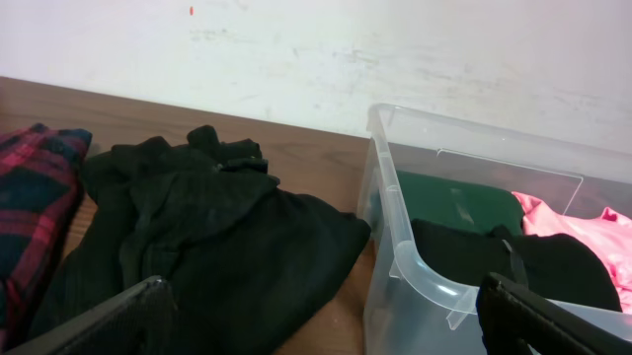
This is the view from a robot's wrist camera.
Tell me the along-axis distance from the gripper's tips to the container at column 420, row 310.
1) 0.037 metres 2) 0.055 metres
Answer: 2)
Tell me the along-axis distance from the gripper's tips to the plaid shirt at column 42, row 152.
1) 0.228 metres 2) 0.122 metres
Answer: 1)
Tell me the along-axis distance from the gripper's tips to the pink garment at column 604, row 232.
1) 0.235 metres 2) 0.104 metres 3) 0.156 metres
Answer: 1)
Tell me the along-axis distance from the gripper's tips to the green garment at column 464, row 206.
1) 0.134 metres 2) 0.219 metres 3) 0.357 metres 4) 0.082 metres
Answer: 2)
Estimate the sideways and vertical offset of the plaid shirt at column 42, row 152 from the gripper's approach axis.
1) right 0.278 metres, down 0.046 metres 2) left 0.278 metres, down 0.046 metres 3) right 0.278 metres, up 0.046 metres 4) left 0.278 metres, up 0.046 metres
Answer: 2)
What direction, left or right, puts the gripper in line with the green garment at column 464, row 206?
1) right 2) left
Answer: 1)
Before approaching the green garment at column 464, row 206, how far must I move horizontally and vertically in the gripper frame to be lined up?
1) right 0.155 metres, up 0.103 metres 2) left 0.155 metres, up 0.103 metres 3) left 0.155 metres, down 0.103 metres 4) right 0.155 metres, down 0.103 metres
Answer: 4)
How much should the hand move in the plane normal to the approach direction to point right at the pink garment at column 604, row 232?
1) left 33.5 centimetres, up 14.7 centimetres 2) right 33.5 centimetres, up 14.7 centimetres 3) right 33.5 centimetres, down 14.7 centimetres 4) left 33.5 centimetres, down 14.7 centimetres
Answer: 3)
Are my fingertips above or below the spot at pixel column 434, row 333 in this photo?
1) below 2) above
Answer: 2)
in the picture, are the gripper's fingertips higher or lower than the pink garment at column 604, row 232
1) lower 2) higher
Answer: 1)
